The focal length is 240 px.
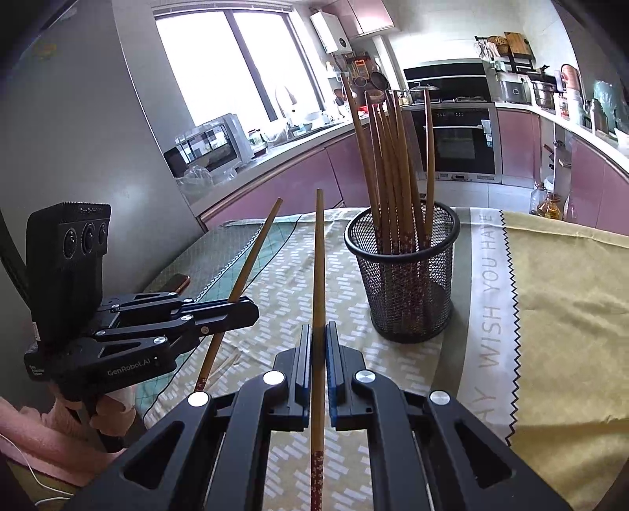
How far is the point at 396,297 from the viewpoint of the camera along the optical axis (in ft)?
0.56

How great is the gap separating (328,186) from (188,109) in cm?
95.2

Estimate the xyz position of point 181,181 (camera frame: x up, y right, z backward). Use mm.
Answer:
(278, -412, -621)

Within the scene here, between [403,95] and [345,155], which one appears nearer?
[345,155]

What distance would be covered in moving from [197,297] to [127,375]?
0.31 meters

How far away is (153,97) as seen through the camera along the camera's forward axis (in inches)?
32.11

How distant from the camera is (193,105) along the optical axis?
3.544 ft

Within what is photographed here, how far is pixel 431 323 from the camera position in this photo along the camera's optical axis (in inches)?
7.21

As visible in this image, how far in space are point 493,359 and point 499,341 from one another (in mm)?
19

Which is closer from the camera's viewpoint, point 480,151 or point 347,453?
point 347,453

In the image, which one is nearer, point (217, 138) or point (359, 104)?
point (217, 138)

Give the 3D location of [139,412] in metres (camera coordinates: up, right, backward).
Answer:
(-0.184, -0.232, -0.212)

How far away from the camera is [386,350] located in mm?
201

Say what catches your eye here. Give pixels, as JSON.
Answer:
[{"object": "black mesh cup", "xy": [409, 283]}]

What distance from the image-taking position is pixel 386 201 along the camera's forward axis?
0.644 ft

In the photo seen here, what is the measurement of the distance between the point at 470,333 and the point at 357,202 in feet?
4.27

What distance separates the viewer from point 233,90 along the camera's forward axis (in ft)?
4.20

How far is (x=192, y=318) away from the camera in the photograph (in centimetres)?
13.0
